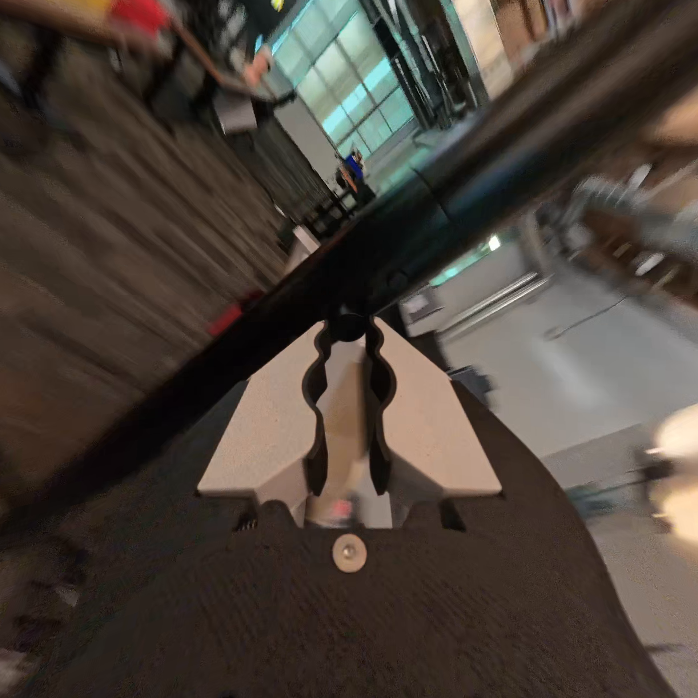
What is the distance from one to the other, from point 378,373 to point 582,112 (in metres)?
0.122

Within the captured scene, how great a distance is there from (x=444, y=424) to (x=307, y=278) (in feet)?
0.347

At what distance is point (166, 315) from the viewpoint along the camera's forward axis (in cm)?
160.5

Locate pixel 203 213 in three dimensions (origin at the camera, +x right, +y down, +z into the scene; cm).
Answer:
(-121.2, -113.0, 244.4)

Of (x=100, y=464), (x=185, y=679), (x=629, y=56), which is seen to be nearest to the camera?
(x=185, y=679)

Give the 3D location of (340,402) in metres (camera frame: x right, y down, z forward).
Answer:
(-0.021, 0.134, 0.733)

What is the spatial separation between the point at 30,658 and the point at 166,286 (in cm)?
152.8

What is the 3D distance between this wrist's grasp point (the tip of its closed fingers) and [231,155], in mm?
4489

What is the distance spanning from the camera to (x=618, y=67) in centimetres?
10.2

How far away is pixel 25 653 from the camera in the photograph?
2.377 ft

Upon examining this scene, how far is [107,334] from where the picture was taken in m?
1.299

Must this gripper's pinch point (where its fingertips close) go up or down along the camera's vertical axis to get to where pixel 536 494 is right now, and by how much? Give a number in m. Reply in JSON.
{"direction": "down", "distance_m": 0.045}

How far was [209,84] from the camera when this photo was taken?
3266 millimetres

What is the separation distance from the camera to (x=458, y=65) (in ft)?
14.607

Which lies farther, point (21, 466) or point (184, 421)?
point (21, 466)

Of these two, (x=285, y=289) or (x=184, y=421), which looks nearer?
(x=285, y=289)

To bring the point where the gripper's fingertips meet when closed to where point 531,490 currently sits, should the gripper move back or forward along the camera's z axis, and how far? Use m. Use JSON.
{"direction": "back", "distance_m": 0.089}

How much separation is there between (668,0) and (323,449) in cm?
17.9

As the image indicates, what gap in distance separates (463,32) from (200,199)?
2949 mm

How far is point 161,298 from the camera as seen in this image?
163.8 cm

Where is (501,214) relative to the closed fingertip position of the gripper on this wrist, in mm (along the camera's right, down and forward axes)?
(66, -44, -25)

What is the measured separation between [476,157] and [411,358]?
0.289 ft

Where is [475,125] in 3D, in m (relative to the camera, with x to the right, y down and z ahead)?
(0.052, -0.092, 0.120)

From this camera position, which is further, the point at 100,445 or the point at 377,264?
the point at 100,445

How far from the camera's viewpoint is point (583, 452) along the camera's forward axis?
117.13 inches

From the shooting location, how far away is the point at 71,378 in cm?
110.7

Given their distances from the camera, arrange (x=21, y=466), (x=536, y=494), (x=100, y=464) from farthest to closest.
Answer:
(x=21, y=466) → (x=100, y=464) → (x=536, y=494)
